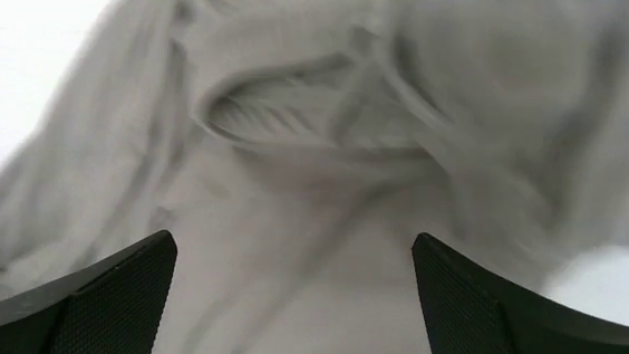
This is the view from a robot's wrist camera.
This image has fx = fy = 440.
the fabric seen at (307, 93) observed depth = 23.0cm
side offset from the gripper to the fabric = Right: 0.3cm
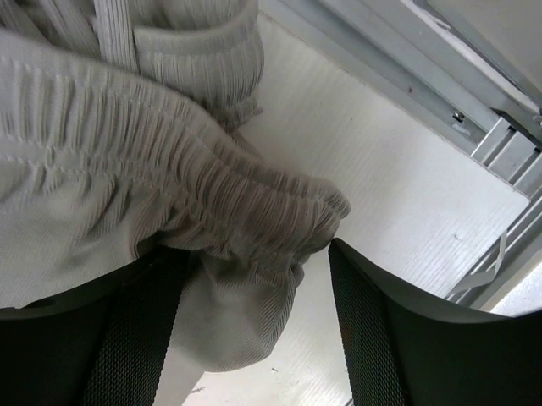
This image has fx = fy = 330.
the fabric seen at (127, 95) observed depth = 10.8cm
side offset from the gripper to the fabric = Left: 4.1cm
